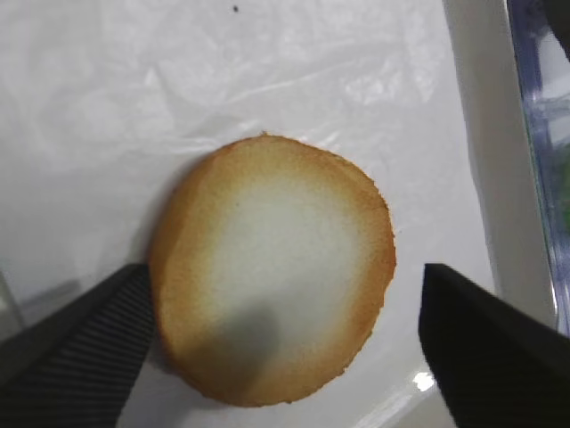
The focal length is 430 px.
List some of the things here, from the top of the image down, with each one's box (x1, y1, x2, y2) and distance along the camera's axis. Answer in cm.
white parchment paper: [0, 0, 493, 428]; 13.6 cm
clear blue plastic container: [508, 0, 570, 336]; 25.0 cm
round golden cookie: [150, 134, 395, 407]; 15.2 cm

